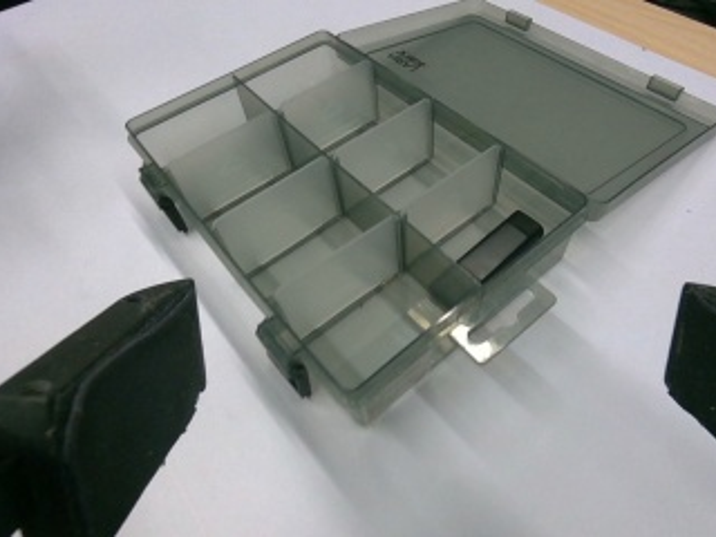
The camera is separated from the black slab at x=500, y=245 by 22.7 centimetres.
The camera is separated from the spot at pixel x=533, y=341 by 20.7 centimetres.
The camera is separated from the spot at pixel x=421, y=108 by 24.4 centimetres.
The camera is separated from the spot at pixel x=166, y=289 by 8.5 centimetres.
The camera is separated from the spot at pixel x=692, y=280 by 21.4 centimetres.
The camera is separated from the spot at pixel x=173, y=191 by 23.1 centimetres.
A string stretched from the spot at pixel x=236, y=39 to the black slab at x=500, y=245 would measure 27.6 centimetres.
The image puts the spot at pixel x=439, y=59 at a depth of 32.4 centimetres.
